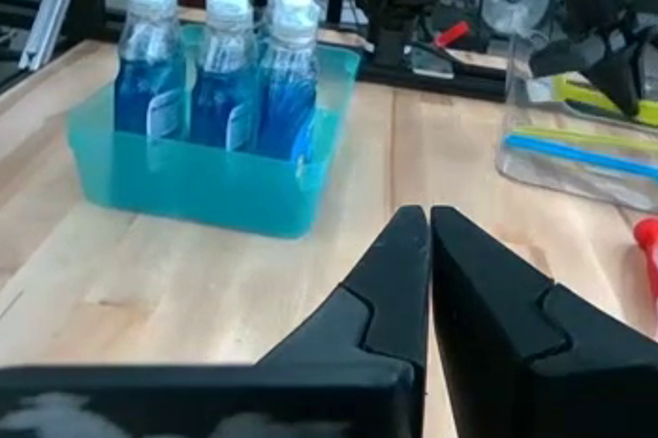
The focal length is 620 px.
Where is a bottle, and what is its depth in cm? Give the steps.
Position in the image: (286, 64)
Opposite edges: (259, 75), (316, 78)
Apparent size = sqrt((316 - 259)^2 + (78 - 75)^2) = 57 px
Real size: about 3.8 cm
Depth = focal length * real size / apparent size = 620 * 3.8 / 57 = 41.3 cm
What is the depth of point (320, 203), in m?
0.500
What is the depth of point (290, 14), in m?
0.401
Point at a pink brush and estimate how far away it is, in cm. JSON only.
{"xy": [655, 234], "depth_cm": 49.2}
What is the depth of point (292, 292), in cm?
40.1
